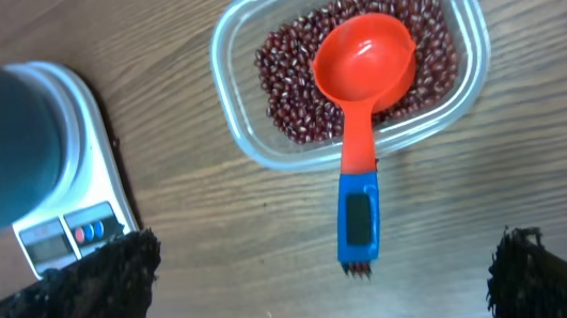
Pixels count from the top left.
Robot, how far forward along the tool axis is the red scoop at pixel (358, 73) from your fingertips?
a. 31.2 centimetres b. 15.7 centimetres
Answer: b
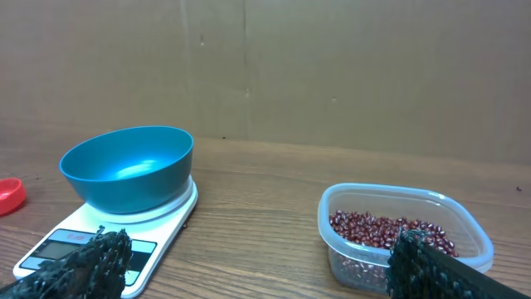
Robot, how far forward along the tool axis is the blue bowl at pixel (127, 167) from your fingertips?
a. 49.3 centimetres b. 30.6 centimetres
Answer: b
